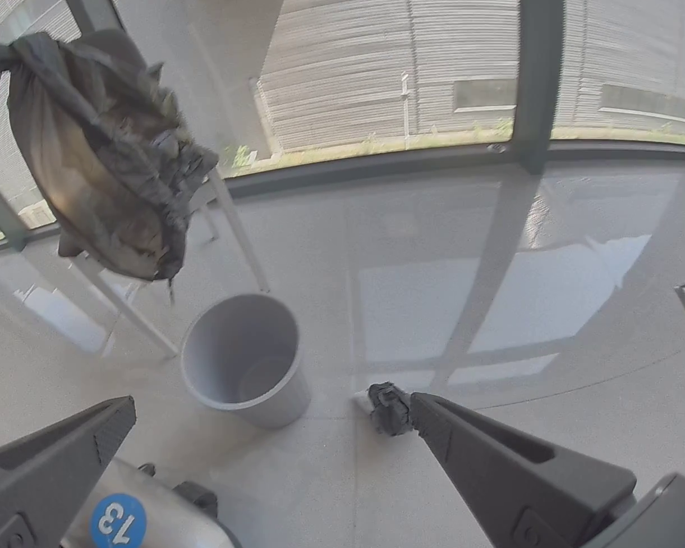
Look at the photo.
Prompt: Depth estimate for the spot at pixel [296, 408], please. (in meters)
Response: ~0.533 meters.

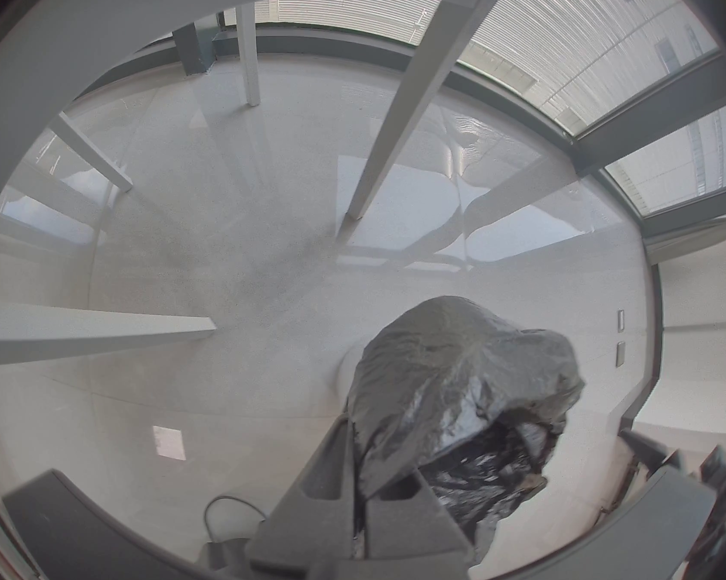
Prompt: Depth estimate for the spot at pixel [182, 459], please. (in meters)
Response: ~0.266 meters.

